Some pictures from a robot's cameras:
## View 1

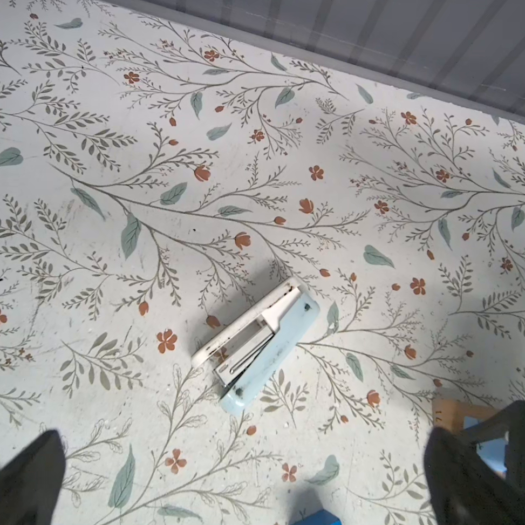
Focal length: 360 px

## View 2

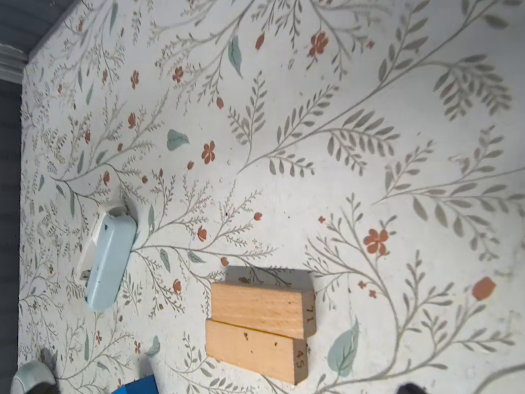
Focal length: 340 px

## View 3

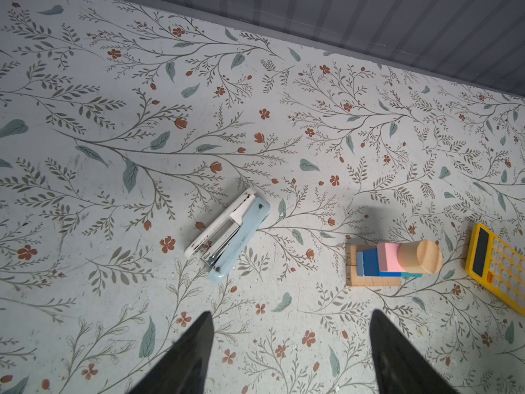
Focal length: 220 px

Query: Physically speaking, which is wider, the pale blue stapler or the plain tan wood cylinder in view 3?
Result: the pale blue stapler
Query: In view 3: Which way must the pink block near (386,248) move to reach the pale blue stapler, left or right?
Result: left
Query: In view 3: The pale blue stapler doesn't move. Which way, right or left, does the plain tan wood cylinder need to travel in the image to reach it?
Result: left
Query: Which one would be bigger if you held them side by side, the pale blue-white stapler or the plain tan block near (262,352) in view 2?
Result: the pale blue-white stapler
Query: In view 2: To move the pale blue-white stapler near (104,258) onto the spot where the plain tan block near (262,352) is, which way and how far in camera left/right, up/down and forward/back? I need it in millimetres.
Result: right: 140 millimetres, then down: 38 millimetres, then back: 121 millimetres
